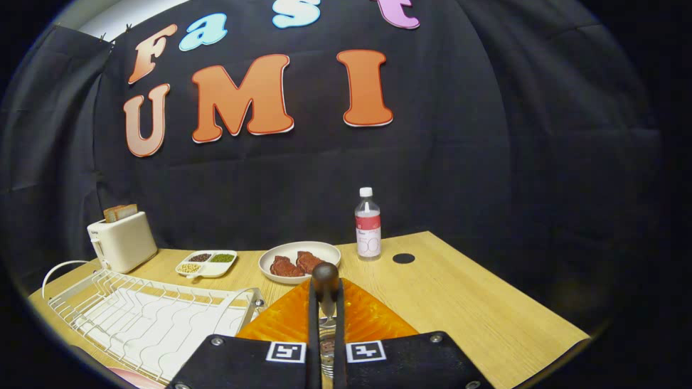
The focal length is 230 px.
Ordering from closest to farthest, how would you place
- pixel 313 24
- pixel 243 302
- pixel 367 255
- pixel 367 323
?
pixel 367 323
pixel 243 302
pixel 367 255
pixel 313 24

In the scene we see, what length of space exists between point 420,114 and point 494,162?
1.090 ft

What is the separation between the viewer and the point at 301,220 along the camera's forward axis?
66.3cm

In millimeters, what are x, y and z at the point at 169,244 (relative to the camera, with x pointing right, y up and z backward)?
(-628, -221, -646)

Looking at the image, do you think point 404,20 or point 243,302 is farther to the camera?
point 404,20

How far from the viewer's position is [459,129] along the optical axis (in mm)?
657

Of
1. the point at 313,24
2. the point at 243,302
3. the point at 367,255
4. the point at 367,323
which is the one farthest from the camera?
the point at 313,24

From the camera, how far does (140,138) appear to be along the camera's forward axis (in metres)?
0.575

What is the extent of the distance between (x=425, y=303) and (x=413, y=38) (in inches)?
33.76

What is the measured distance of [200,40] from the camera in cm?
53.5

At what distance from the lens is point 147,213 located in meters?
0.622

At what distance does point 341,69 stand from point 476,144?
19.96 inches

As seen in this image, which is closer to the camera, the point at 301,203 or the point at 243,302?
the point at 243,302

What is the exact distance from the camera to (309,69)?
593 millimetres

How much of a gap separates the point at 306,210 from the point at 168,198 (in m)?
0.483

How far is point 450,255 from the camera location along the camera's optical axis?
0.484 metres

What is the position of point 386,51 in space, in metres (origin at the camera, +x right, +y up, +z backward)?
(0.142, 0.516, -0.601)

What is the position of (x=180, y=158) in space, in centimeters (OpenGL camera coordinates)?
(-52.9, 12.9, -60.2)

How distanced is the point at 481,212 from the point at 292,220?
62.9 cm

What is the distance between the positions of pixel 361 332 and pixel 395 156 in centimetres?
61.6

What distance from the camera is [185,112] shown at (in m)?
0.579

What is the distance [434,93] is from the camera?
0.633 meters

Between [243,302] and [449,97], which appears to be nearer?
[243,302]
